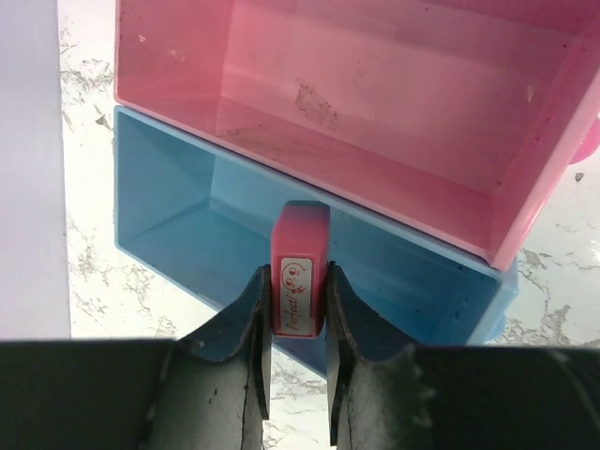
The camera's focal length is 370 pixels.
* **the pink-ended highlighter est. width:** 2 centimetres
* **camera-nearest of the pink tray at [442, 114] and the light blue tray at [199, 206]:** the pink tray
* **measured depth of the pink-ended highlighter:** 12 centimetres
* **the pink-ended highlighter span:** 5 centimetres
